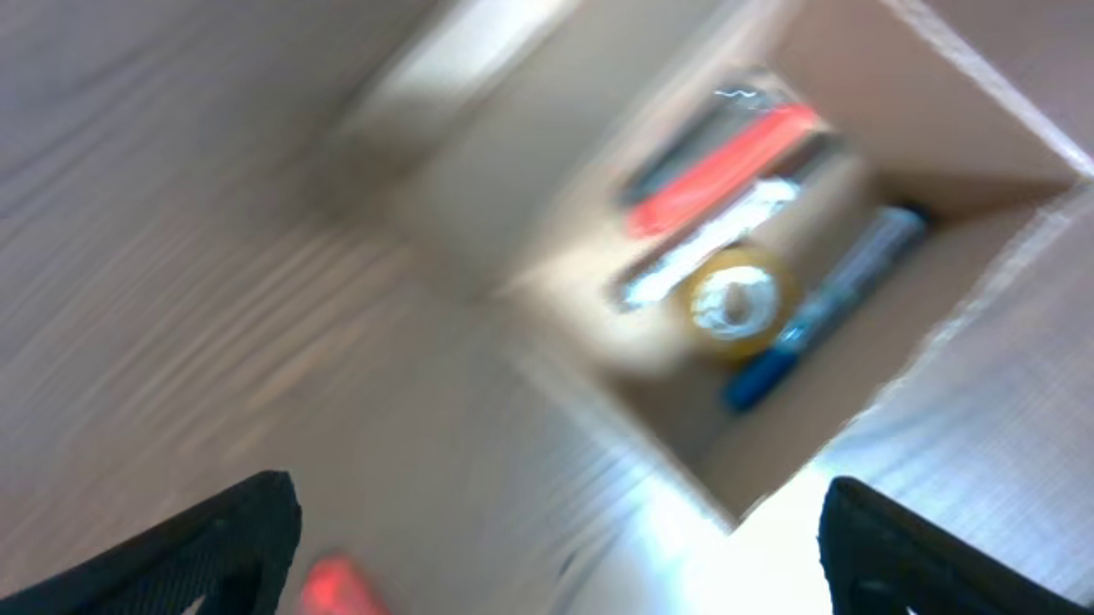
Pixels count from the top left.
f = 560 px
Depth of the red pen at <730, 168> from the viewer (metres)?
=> 0.285 m.
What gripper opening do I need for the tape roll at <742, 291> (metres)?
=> 0.056 m.
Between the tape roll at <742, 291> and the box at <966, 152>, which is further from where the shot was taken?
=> The tape roll.
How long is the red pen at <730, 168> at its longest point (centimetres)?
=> 11.1 cm.
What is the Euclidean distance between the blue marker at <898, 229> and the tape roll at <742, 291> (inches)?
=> 3.3 in.
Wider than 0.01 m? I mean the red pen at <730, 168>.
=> Yes.
